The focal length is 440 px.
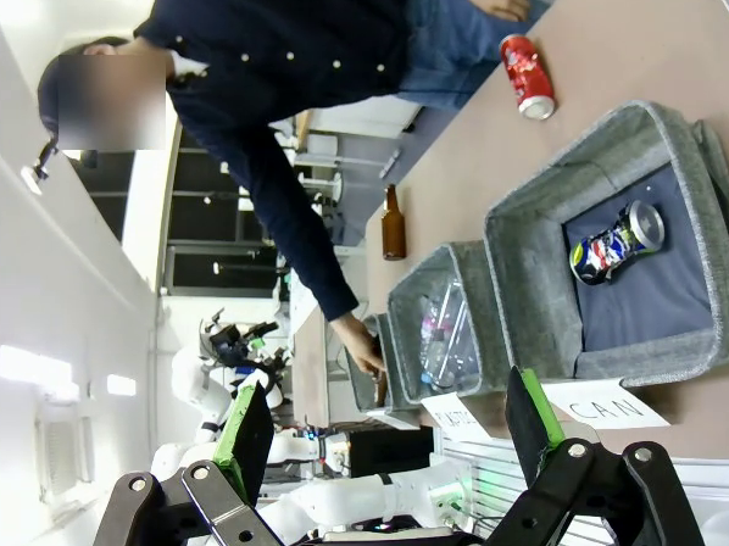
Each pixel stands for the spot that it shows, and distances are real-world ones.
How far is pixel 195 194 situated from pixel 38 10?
3262mm

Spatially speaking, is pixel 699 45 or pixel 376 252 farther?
pixel 376 252

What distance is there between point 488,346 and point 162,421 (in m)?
4.990

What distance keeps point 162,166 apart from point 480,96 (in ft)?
16.847

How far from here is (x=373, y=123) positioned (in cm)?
347.2

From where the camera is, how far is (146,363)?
4.543 meters

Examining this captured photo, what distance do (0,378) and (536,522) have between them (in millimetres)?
2545

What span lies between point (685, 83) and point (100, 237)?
3.996 meters

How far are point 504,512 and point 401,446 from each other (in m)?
1.222

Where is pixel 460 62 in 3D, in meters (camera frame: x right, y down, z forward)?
(0.199, -0.443, 0.842)

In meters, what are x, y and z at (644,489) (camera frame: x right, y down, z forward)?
(0.059, 0.045, 0.072)

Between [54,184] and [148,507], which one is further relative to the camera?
[54,184]

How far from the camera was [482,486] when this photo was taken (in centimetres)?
91.3

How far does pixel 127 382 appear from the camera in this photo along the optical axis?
12.385 ft

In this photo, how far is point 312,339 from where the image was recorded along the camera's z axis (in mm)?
2304

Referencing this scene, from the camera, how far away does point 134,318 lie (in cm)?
422.8

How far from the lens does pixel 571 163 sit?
39.4 centimetres

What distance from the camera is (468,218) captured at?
775mm

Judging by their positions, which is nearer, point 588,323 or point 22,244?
point 588,323

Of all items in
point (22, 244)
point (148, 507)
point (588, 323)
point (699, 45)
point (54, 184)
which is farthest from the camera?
point (54, 184)

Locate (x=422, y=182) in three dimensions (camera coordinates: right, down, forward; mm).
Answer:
(129, -204, 973)

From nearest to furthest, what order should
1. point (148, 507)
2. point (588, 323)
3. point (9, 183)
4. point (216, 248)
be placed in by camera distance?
point (148, 507) → point (588, 323) → point (9, 183) → point (216, 248)

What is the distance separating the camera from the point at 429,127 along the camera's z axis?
3043 mm
